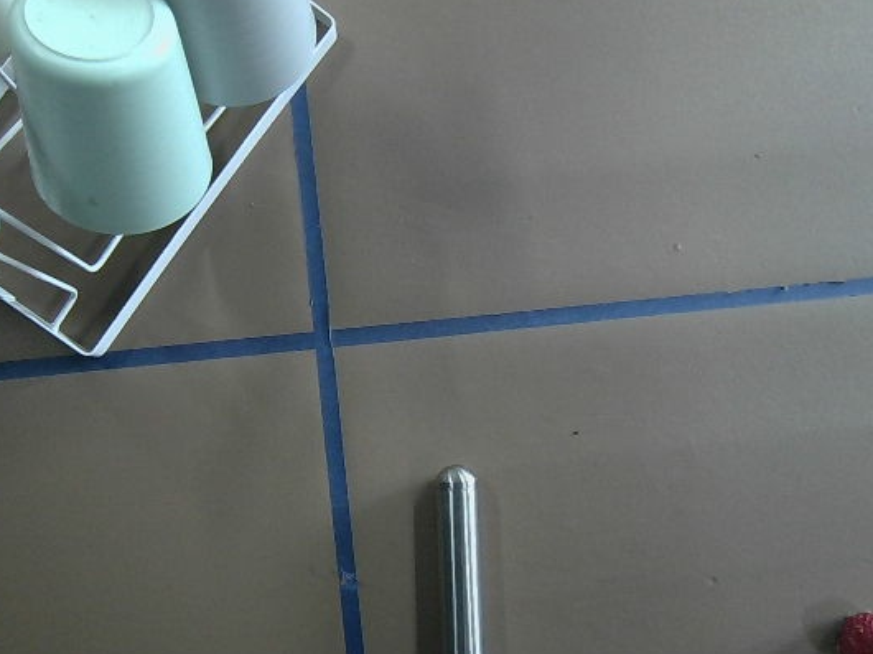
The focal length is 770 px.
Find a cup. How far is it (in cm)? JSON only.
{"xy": [112, 119], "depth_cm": 28.5}
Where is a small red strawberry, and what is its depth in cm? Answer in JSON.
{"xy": [870, 641], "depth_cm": 41.5}
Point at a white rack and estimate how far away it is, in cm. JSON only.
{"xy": [155, 247], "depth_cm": 41.8}
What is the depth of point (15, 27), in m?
0.266
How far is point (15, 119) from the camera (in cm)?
41.3
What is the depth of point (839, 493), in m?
0.440
